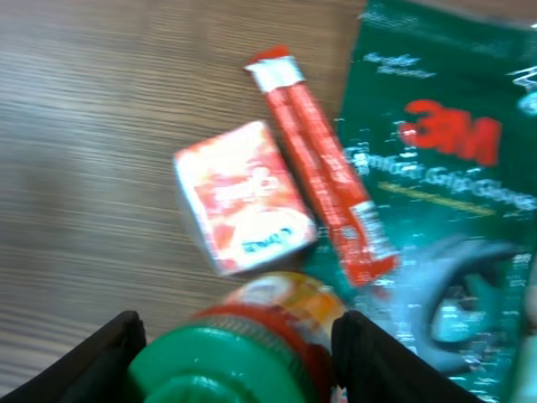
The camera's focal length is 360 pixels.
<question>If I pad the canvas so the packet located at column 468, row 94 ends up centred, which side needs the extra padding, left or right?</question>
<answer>Right</answer>
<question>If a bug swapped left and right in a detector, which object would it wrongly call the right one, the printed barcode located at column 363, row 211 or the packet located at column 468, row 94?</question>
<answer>The printed barcode</answer>
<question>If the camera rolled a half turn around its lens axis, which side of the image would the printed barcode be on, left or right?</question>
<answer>Left</answer>
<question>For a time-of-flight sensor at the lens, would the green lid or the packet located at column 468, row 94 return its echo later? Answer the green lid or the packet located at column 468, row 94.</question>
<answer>The packet</answer>
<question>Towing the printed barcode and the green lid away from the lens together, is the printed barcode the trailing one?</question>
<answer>No</answer>
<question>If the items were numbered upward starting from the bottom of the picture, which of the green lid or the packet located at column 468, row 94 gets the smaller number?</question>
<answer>The green lid</answer>
